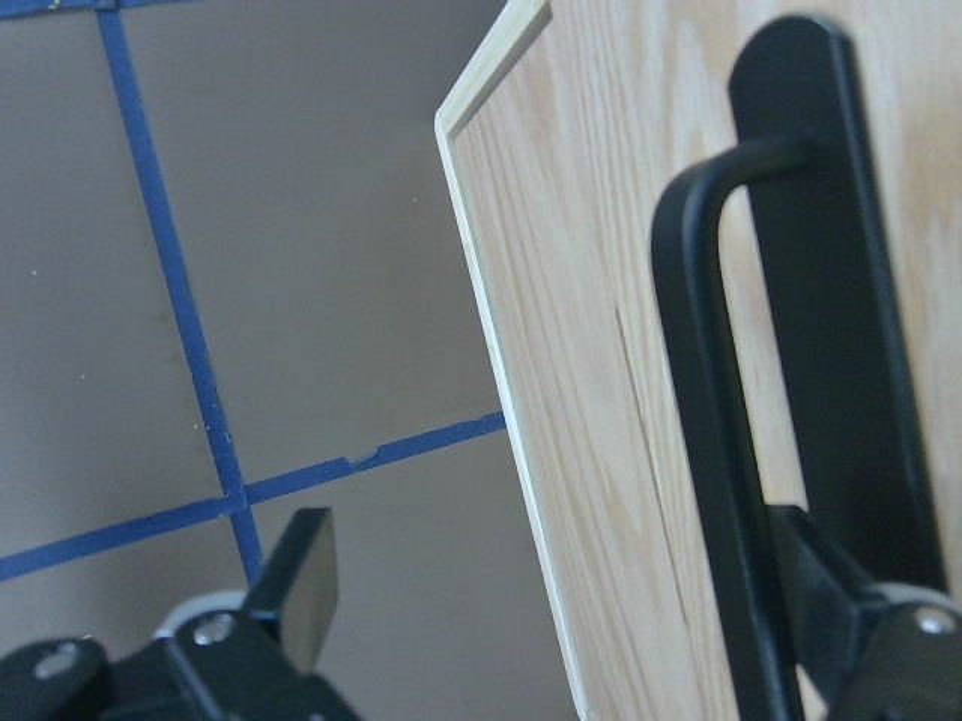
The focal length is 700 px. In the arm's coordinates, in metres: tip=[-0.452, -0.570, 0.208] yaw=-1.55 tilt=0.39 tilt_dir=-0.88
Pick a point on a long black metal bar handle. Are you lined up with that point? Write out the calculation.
Long black metal bar handle: pixel (696, 326)
Spot straight below the gripper: (400, 449)
Gap right in the picture ≈ 0.015 m
Gap up in the picture ≈ 0.043 m
Picture right, in the arm's axes = (cos(yaw), sin(yaw)) = (cos(-1.55), sin(-1.55)) = (0.021, -1.000)
Picture up, in the arm's axes = (-sin(yaw), cos(yaw)) = (1.000, 0.021)
Move = gap right × picture right + gap up × picture up = 0.015 × (0.021, -1.000) + 0.043 × (1.000, 0.021) = (0.043, -0.014) m
Goal = tip + move = (-0.452, -0.570) + (0.043, -0.014) = (-0.409, -0.584) m
Distance to move = √(0.043² + (-0.014)²) = 0.045 m
Lined up (within 0.02 m)? 0.045 ≥ 0.02, so no
